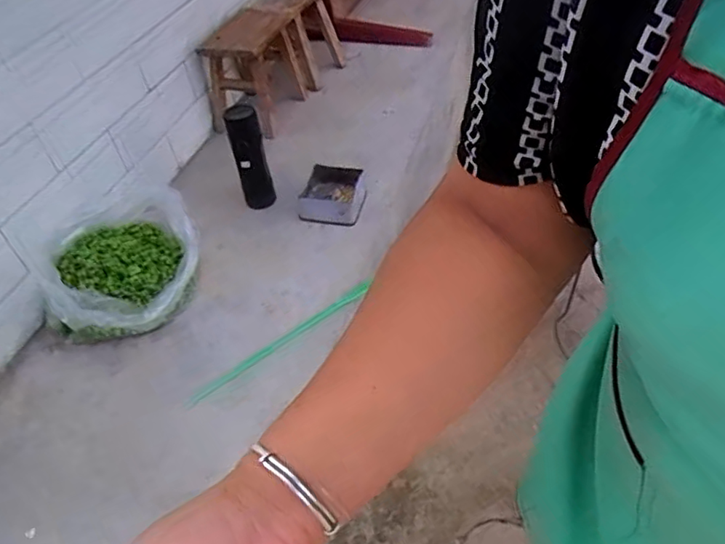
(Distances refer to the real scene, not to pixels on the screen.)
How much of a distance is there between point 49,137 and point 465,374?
910mm

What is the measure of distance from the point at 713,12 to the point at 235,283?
0.921 m

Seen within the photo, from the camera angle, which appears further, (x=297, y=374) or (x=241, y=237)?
(x=241, y=237)

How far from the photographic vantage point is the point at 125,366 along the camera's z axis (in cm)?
92.7

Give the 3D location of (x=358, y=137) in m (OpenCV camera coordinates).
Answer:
(-0.010, -0.323, 1.356)

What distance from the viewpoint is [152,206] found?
41.88 inches

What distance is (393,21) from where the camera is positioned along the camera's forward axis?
1750 millimetres

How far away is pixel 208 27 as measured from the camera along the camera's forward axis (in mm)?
1328

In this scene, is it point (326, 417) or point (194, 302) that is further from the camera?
point (194, 302)

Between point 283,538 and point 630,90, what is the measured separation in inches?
9.53

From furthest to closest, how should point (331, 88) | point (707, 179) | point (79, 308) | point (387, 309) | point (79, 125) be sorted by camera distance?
1. point (331, 88)
2. point (79, 125)
3. point (79, 308)
4. point (387, 309)
5. point (707, 179)

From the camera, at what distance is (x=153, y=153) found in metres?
1.209

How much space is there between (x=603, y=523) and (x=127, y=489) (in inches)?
24.59

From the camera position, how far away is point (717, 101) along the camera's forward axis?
0.161 metres

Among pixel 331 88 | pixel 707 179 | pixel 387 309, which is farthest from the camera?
pixel 331 88

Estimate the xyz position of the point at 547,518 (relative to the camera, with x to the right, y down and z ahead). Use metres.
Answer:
(0.207, 0.274, 0.632)

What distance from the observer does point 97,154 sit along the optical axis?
1062 mm

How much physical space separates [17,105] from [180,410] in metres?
0.535

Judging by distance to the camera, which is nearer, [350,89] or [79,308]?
[79,308]

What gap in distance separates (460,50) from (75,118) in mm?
1085

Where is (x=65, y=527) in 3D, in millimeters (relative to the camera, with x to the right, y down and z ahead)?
(-397, 341, 757)

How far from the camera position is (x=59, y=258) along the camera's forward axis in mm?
992

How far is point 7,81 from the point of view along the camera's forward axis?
34.68 inches
